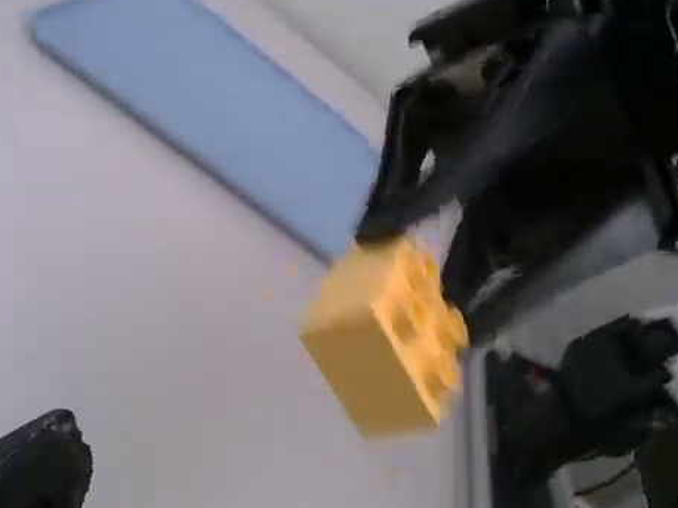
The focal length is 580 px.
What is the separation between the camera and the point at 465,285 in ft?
0.580

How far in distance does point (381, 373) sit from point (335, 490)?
351 millimetres

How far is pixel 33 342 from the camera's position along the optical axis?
0.350 metres

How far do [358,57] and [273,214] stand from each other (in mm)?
421

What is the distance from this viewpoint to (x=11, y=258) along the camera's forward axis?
372 millimetres

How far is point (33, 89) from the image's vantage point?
1.549 ft

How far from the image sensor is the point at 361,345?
11.5cm

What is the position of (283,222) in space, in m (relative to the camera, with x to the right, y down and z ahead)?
(-0.055, -0.031, 0.577)

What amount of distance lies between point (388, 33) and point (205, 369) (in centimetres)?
62.6

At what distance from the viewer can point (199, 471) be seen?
0.371 meters

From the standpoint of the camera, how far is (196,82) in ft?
2.068

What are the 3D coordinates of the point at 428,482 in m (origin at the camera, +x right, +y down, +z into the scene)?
(0.078, 0.197, 0.503)

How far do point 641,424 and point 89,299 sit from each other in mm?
407

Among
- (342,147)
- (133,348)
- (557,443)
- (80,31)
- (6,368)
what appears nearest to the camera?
(6,368)

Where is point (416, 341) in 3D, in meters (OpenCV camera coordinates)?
(0.016, 0.018, 0.121)

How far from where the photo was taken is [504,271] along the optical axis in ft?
0.632

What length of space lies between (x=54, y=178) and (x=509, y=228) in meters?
0.363

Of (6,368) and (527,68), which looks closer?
(527,68)

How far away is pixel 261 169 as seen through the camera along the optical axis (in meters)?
0.611

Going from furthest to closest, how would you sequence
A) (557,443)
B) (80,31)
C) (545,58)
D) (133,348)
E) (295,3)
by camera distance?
(295,3)
(80,31)
(557,443)
(133,348)
(545,58)

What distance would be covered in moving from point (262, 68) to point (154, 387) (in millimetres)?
494

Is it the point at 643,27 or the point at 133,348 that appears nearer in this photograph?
the point at 643,27
